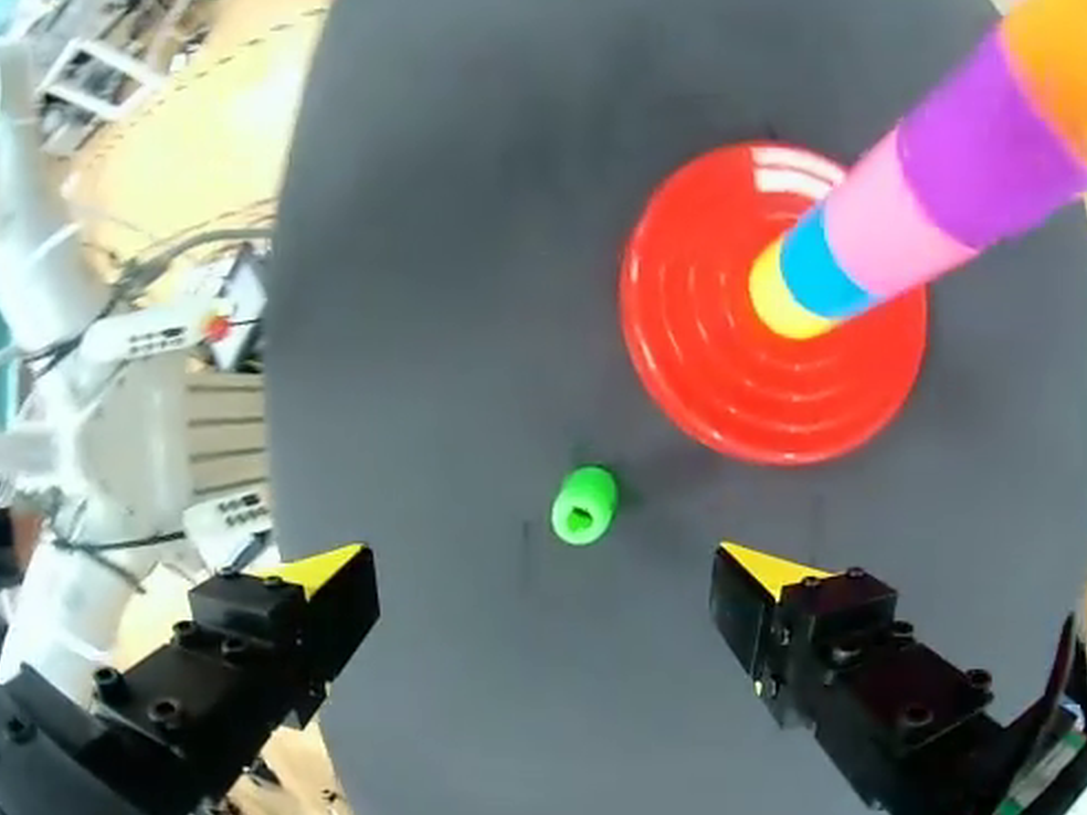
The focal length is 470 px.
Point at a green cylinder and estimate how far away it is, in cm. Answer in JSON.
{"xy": [582, 509], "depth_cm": 19.2}
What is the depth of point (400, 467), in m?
0.259
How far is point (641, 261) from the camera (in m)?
0.215
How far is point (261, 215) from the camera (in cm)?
111.1
